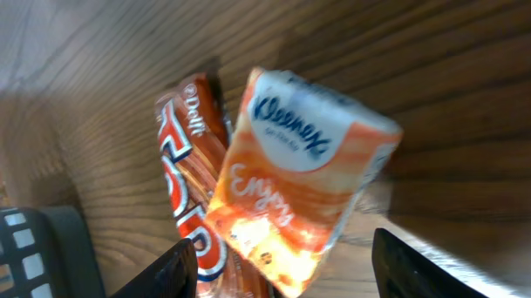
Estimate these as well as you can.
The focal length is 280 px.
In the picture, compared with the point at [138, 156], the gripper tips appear lower.
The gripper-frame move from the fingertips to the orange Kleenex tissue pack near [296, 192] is 0.7 cm to the right, 2.1 cm up and 0.9 cm forward.
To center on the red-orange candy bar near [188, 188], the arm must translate left.
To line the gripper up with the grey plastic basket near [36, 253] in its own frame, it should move 23.1 cm to the left and 12.6 cm down.
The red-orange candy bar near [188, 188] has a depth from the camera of 13.7 cm.
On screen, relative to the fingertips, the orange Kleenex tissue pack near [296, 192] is higher.
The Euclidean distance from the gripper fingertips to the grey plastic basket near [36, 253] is 29.5 cm.
